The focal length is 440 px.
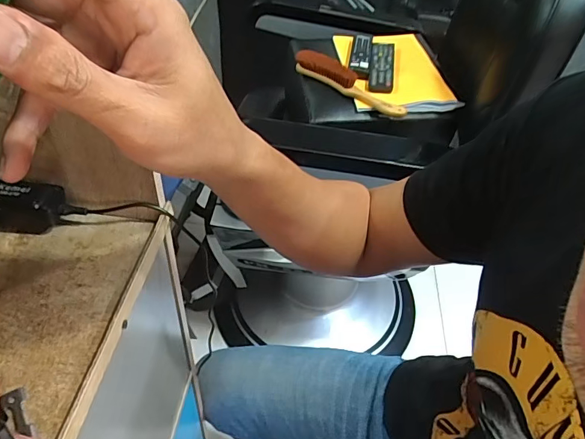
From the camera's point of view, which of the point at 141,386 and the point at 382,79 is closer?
the point at 141,386

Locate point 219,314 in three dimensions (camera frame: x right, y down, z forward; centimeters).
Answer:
(-20.7, 27.0, 125.1)

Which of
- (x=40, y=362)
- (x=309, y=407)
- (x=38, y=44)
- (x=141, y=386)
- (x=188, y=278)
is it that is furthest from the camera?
(x=188, y=278)

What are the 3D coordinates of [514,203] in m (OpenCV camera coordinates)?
(0.159, -0.012, 0.312)

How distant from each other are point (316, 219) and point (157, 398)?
1.796 ft

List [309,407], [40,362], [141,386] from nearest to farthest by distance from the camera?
1. [40,362]
2. [309,407]
3. [141,386]

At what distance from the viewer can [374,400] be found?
58.5cm

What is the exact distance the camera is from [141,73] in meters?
0.190

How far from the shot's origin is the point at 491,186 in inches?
13.08

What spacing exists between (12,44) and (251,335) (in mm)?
1182

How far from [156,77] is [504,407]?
305 millimetres

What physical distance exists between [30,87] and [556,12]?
0.715 m

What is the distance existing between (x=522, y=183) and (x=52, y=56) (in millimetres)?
289

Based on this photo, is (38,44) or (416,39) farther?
(416,39)

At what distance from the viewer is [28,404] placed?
0.293 meters

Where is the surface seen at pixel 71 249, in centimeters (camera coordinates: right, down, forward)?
(-19.2, 2.6, 38.5)

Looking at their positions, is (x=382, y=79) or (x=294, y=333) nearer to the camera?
(x=382, y=79)

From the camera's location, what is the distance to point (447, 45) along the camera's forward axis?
0.924 m

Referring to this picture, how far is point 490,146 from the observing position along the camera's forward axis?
33.4 cm

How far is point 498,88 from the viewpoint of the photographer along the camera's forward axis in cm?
70.7

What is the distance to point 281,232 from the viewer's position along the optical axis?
34.2 cm

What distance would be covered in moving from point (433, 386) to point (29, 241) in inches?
18.44

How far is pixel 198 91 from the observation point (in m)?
0.202
